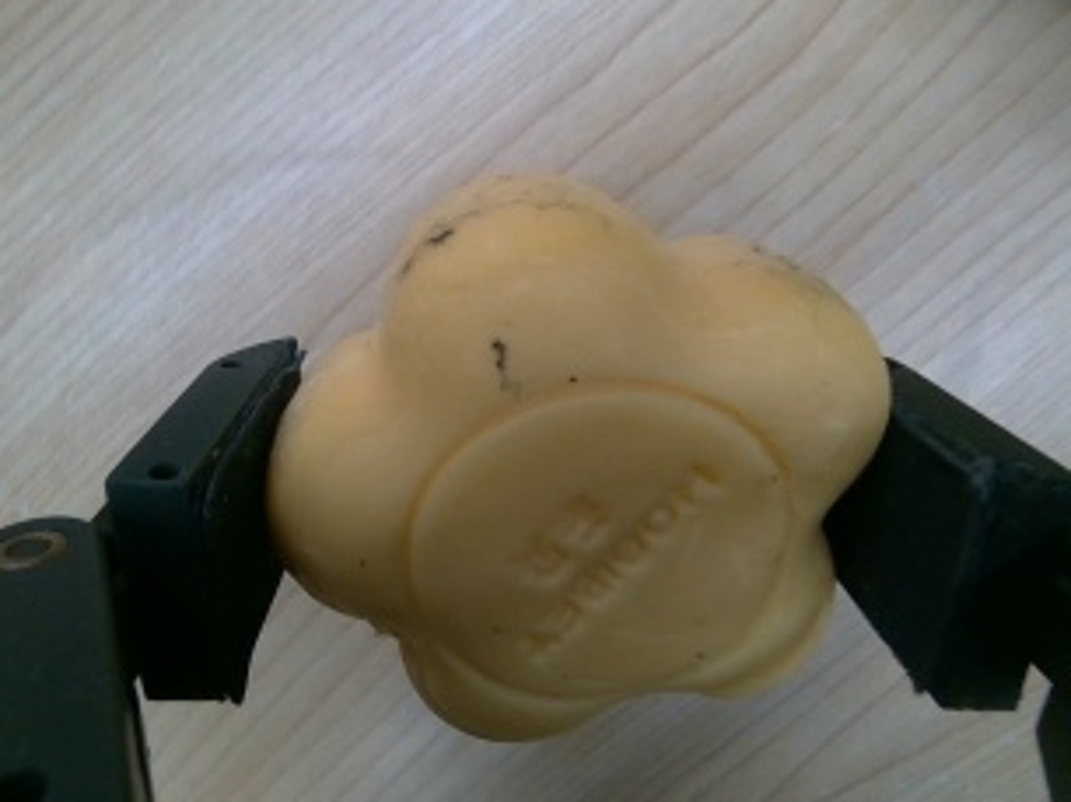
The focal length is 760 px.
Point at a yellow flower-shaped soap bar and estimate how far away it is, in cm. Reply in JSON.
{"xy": [568, 453], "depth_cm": 6.6}
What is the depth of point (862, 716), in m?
0.139
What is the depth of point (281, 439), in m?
0.077
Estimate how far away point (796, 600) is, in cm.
7.9
